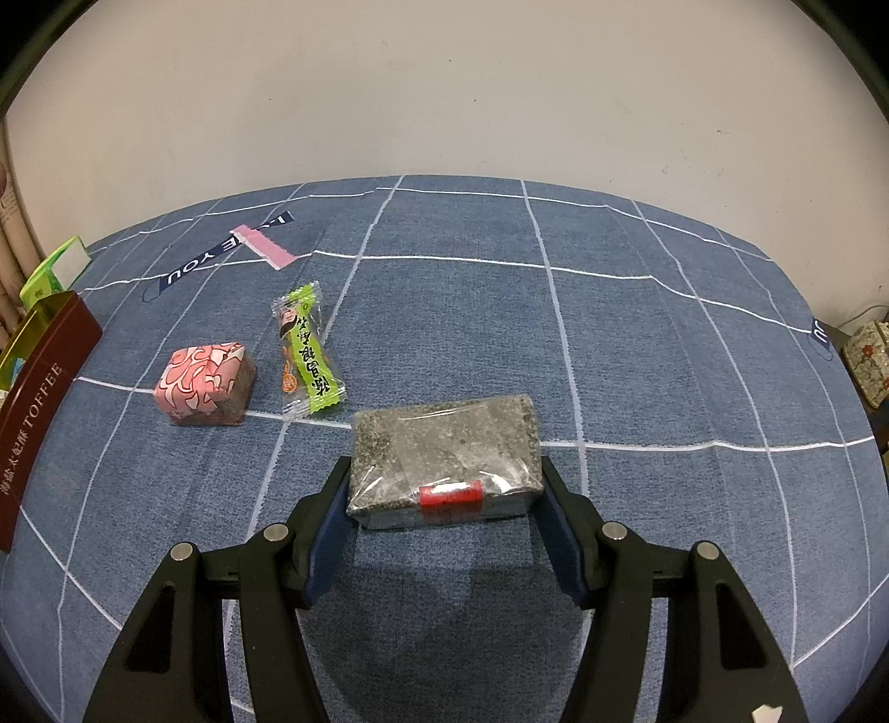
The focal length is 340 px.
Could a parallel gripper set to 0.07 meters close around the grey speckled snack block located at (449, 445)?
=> Yes
